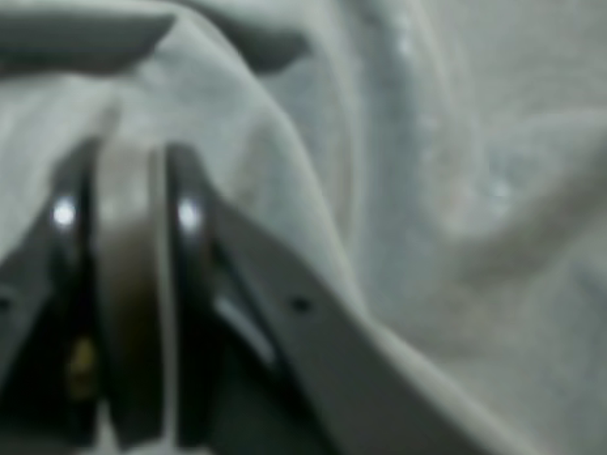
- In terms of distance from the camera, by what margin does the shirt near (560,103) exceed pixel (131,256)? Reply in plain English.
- The shirt near (560,103) is farther by 119 mm.
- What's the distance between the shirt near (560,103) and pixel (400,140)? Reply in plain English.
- Around 47 mm.
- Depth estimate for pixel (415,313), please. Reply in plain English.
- 185 mm or so.
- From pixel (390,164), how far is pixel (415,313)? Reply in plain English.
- Roughly 39 mm.
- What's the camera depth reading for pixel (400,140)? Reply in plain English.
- About 196 mm from the camera.
